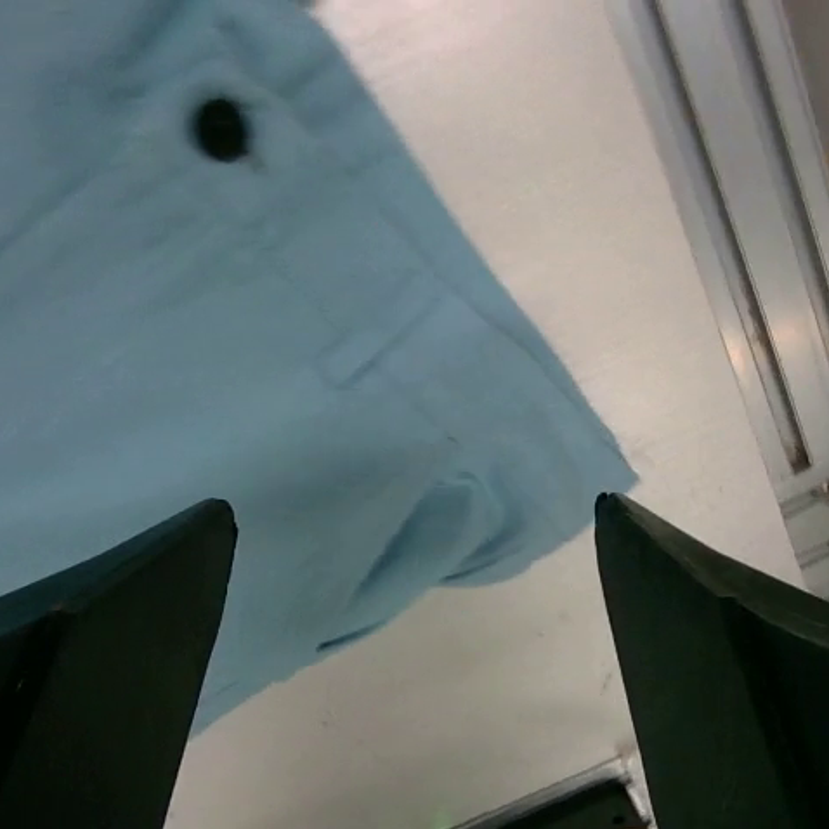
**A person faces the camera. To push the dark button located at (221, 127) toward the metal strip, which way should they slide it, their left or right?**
Left

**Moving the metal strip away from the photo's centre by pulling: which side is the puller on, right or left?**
Right

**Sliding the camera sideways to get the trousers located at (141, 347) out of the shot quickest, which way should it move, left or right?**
Right

